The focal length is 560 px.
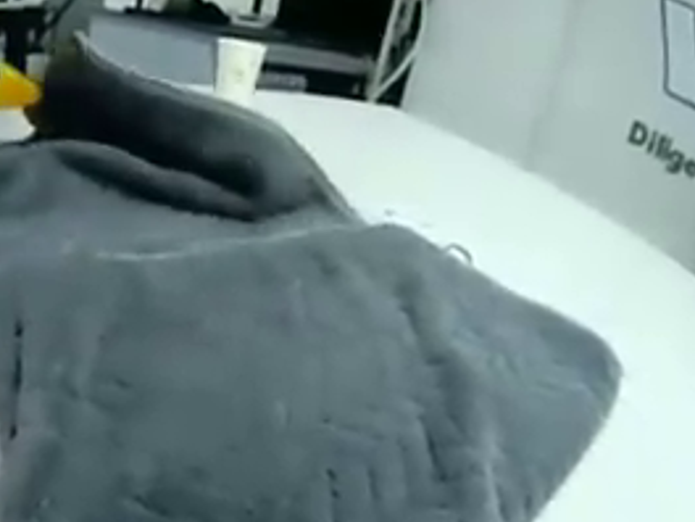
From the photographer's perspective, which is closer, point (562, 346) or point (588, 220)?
point (562, 346)

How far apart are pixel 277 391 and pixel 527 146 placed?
258.5 cm

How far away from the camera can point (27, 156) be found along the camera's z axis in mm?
332

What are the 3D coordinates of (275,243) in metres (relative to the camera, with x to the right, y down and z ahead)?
(-0.041, -0.010, 0.320)

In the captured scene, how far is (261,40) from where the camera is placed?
237.9 centimetres

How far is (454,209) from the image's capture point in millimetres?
568

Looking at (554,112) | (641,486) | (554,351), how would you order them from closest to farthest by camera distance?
(641,486), (554,351), (554,112)

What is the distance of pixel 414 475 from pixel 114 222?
22.6cm

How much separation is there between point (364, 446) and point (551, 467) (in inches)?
3.60

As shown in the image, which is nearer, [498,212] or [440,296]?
[440,296]

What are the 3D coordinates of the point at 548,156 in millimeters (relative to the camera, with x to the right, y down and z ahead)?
(977, -513, 2525)

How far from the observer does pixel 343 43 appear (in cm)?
306.6

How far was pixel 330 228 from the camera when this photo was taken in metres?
0.367

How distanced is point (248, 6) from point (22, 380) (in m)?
4.812

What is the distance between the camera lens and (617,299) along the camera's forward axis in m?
0.508

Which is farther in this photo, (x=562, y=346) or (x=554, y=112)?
(x=554, y=112)

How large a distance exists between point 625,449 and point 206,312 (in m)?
0.240

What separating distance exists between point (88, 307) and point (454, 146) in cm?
84.7

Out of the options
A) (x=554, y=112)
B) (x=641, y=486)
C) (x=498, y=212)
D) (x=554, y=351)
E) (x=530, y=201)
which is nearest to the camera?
(x=641, y=486)

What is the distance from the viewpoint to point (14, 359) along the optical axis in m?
0.174

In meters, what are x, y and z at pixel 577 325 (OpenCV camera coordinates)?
(0.148, 0.034, 0.333)

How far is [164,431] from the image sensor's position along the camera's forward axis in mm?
168

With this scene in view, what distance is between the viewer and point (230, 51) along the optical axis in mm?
769
